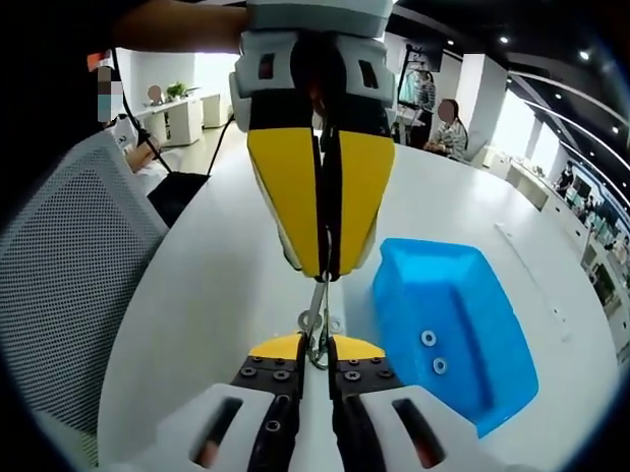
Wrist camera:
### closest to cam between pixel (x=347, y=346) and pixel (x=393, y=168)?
Pixel (x=347, y=346) is closest.

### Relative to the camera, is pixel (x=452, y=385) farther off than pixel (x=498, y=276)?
no

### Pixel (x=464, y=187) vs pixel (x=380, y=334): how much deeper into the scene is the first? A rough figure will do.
My estimate is 31 cm.

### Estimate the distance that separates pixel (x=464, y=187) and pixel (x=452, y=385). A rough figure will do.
They're about 52 cm apart.

